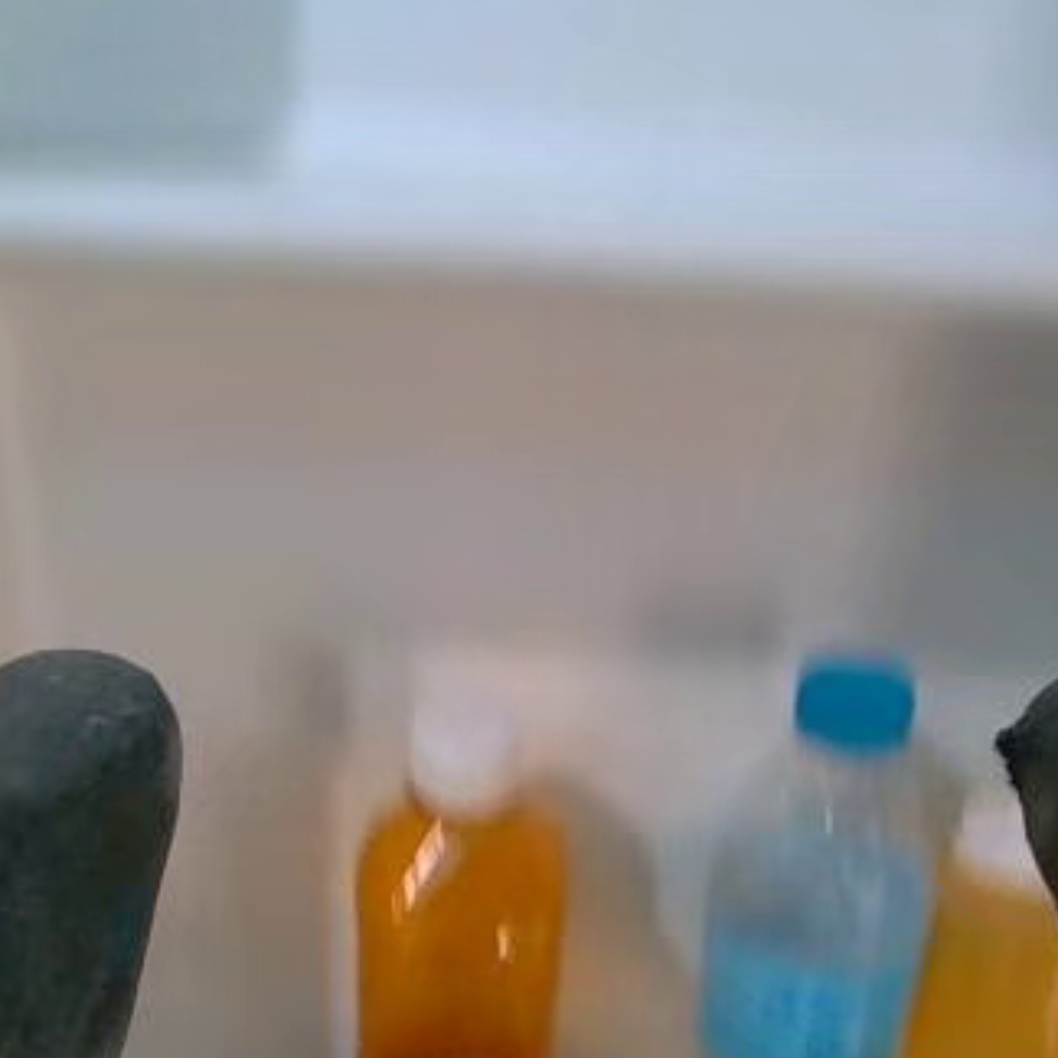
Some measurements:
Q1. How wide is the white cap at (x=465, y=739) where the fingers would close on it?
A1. 2.7 cm

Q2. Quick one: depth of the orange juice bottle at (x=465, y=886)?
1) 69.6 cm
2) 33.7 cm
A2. 2) 33.7 cm

